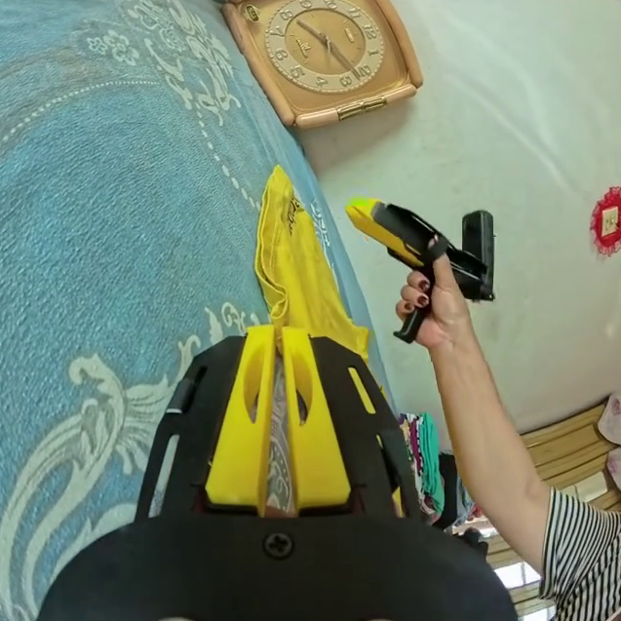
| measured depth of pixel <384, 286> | 44.5 inches. |
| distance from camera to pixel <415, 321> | 12.2 inches. |
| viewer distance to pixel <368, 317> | 43.2 inches. |
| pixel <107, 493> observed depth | 3.2 inches. |
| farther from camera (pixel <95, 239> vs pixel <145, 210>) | Pixel <145, 210>. |
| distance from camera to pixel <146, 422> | 4.7 inches. |
